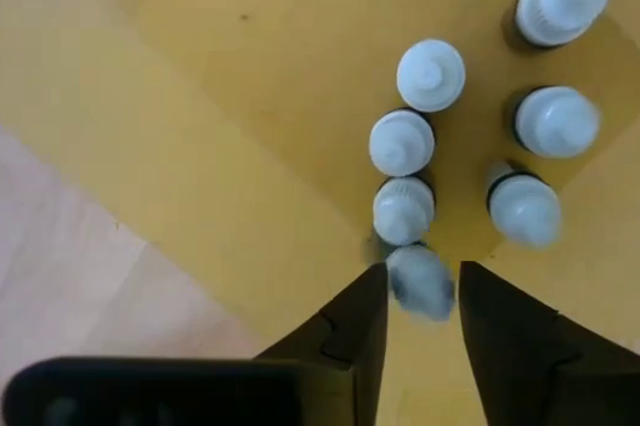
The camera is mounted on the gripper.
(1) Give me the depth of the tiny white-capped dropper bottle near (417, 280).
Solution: Around 109 millimetres.
